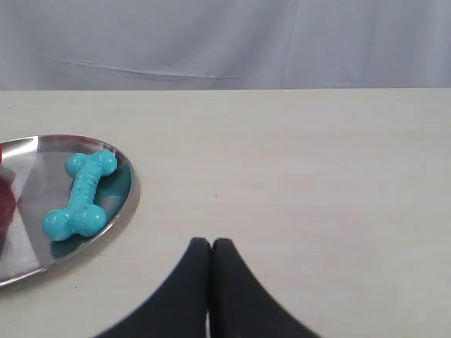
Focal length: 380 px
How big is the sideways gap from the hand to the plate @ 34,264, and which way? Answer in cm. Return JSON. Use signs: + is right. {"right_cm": -15.3}
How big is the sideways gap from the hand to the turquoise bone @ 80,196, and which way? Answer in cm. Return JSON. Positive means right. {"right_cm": -12.5}
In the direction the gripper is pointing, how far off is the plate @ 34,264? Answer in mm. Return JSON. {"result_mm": 200}
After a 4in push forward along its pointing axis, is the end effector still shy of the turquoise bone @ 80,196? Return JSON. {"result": true}
